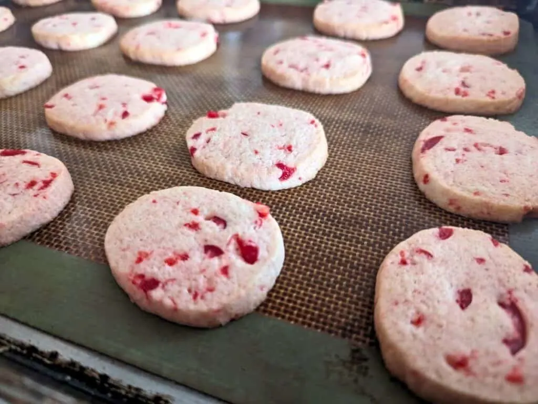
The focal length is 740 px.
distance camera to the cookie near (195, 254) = 21 centimetres.
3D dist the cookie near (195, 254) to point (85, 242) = 4 centimetres.
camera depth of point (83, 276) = 21 centimetres.
